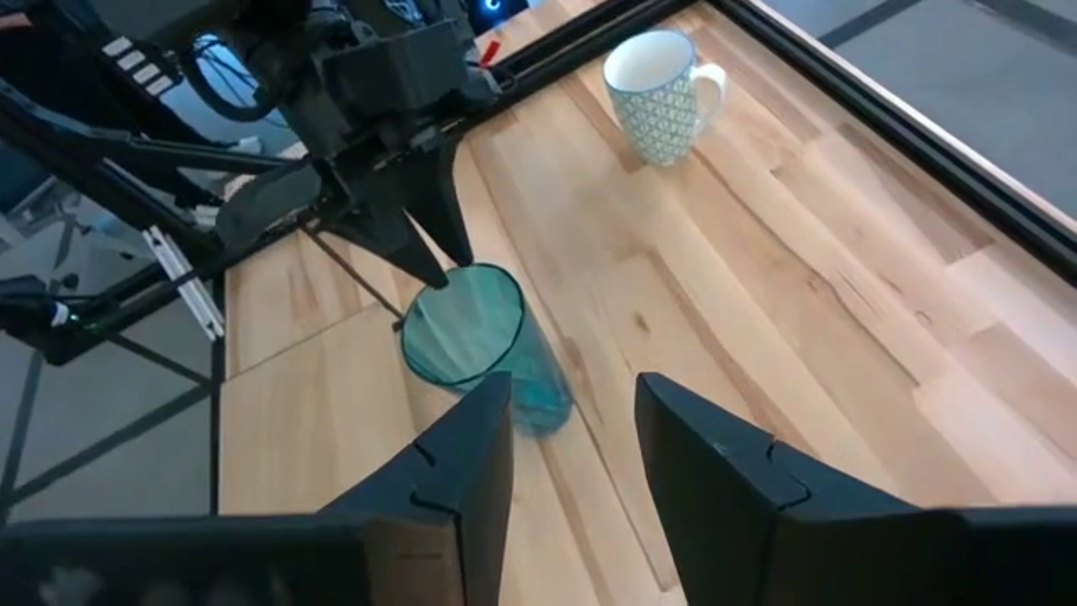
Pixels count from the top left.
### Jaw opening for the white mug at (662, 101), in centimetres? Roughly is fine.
approximately 12 centimetres

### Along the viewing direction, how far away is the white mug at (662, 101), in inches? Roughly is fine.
approximately 19 inches

